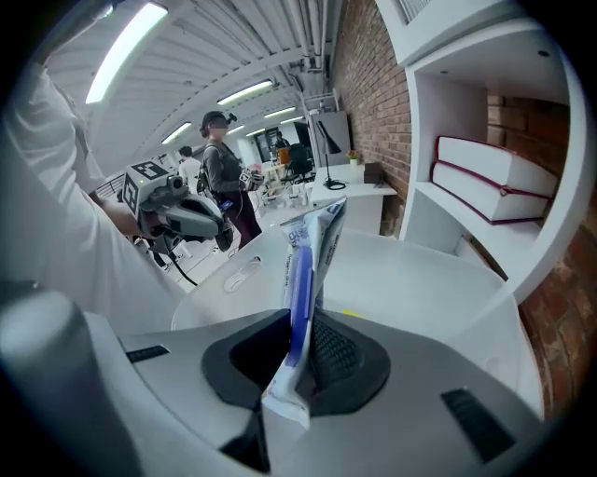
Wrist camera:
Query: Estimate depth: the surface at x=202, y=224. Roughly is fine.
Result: The surface at x=202, y=224 sits about 7 in away.
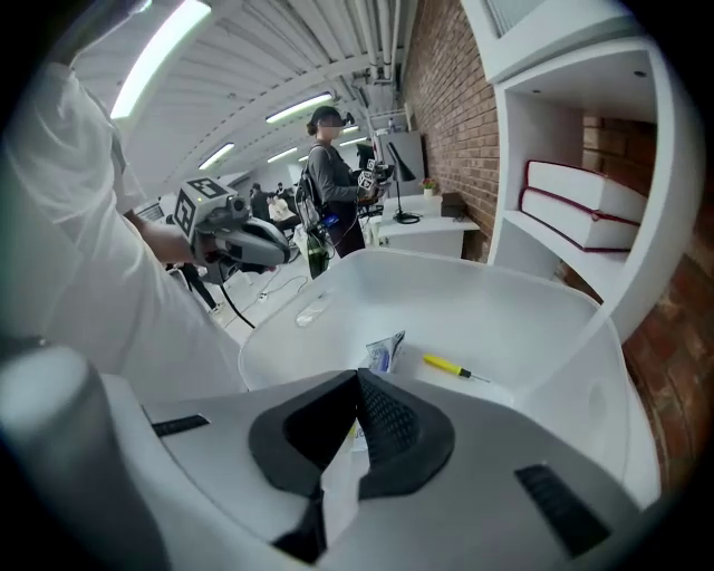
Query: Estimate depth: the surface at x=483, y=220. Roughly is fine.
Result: The surface at x=483, y=220 sits about 32 in away.
